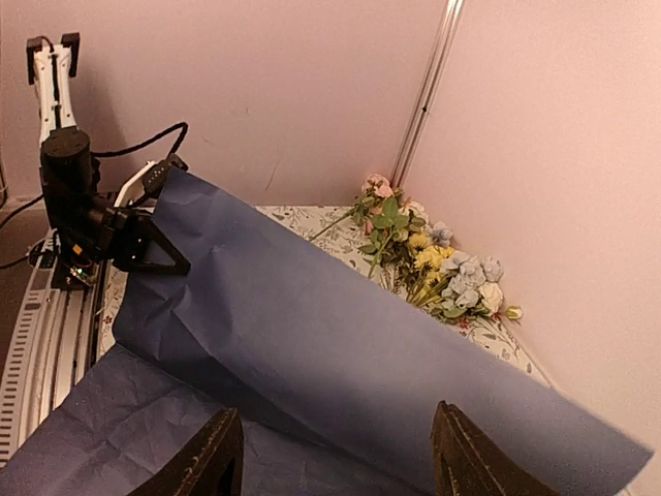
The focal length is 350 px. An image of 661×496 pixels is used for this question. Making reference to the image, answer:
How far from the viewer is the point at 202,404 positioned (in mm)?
381

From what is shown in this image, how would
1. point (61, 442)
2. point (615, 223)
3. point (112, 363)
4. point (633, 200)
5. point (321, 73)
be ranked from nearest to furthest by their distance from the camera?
1. point (61, 442)
2. point (112, 363)
3. point (633, 200)
4. point (615, 223)
5. point (321, 73)

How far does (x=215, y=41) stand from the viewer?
59.3cm

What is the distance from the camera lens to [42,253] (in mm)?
486

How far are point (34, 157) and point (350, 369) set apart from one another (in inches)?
29.98

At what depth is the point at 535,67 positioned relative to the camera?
1.823 feet

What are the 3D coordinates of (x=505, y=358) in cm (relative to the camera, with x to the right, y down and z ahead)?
(31.5, 20.3, 56.8)

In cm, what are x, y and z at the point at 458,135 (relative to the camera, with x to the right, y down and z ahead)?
(29.6, -26.0, 76.8)

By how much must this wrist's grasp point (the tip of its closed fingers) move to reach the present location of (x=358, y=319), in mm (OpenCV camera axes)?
(20, 8, 194)

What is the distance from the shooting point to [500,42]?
619mm

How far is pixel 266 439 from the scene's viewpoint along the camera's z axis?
0.36 metres

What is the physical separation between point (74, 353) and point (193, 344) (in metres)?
0.20

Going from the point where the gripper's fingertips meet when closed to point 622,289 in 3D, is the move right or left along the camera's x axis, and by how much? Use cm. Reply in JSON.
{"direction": "right", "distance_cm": 47.1}

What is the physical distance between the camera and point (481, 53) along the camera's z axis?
0.67m

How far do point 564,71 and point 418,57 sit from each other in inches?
14.81

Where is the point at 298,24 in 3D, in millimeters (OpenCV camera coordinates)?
(-69, -460, 630)

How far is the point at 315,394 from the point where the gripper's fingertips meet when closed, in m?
0.22

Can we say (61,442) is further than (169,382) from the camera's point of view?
No

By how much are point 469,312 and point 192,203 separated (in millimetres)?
522

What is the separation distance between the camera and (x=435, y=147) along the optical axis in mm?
840

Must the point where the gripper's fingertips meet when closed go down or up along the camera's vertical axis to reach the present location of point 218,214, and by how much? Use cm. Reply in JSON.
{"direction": "up", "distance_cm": 8.6}

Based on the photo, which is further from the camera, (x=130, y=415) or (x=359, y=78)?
(x=359, y=78)

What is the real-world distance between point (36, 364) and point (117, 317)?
14.2 centimetres

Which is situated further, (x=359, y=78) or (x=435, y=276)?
(x=359, y=78)

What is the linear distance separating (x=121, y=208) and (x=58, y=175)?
0.09 meters

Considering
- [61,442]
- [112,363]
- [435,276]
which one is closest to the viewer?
[61,442]

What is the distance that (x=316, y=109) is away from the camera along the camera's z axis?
30.37 inches
